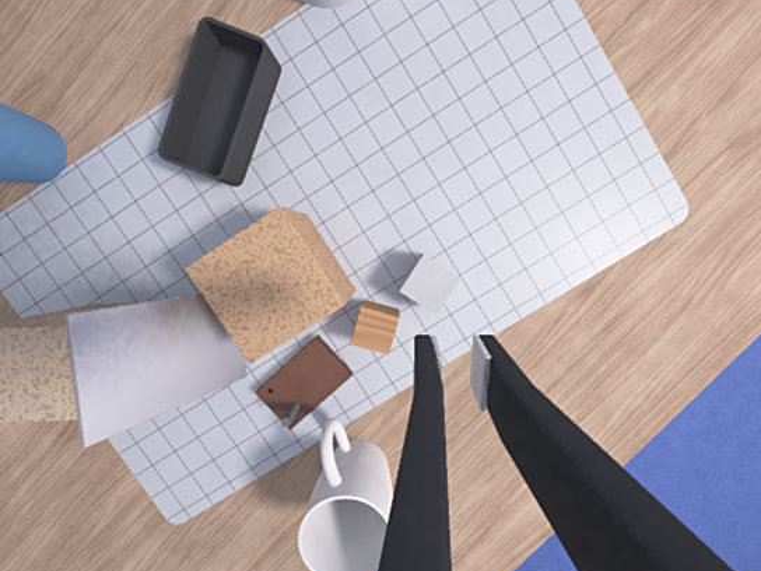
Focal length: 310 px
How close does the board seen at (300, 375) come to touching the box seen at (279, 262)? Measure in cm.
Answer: 1.7
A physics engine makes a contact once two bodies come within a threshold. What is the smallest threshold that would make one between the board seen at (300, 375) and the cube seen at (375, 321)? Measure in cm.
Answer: 2.8
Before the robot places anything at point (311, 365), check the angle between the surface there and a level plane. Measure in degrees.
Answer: 0
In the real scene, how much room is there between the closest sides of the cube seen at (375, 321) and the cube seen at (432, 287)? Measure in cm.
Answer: 1.9
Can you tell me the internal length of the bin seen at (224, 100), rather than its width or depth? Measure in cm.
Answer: 11.7
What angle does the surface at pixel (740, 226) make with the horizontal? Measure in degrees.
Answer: 0
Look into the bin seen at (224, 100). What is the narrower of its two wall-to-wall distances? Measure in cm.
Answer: 5.4
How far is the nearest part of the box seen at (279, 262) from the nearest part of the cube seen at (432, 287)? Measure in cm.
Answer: 4.2
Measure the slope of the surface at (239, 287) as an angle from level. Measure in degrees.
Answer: 0
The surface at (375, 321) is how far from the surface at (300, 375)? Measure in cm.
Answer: 10.0
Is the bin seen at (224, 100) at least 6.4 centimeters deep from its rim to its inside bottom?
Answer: nope
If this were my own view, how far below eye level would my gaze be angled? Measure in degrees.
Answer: 82
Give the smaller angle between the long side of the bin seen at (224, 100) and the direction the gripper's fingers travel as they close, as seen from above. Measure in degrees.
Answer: 68
